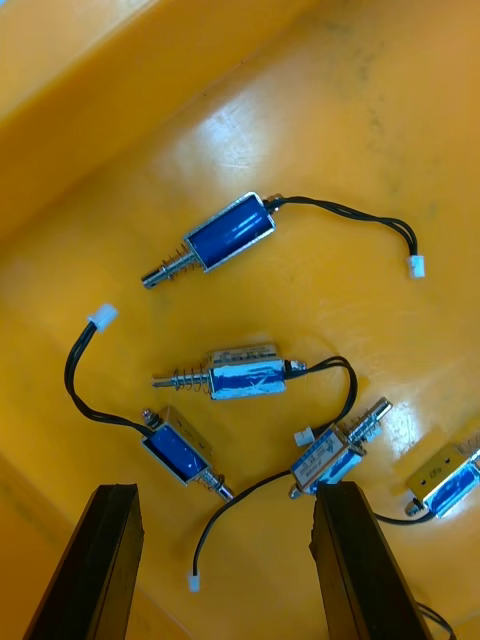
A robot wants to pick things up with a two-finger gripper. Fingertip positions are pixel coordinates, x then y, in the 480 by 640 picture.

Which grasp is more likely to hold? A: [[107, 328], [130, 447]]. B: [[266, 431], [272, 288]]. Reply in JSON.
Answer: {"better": "B", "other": "misses"}

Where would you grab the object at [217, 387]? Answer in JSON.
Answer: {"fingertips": [[257, 319], [258, 409]]}

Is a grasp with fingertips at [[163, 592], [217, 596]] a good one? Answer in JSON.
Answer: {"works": false, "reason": "misses"}

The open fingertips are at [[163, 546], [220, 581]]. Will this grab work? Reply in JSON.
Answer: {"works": true}

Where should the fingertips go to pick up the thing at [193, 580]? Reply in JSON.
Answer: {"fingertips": [[168, 552], [225, 556]]}

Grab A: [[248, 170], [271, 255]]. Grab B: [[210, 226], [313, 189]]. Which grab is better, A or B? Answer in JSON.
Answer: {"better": "A", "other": "too_narrow"}

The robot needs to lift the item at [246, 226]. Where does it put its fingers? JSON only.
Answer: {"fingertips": [[256, 158], [277, 265]]}

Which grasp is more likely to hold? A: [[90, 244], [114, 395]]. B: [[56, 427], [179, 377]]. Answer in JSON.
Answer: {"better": "B", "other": "slips"}

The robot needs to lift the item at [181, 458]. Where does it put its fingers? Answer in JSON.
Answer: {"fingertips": [[54, 420], [179, 382]]}

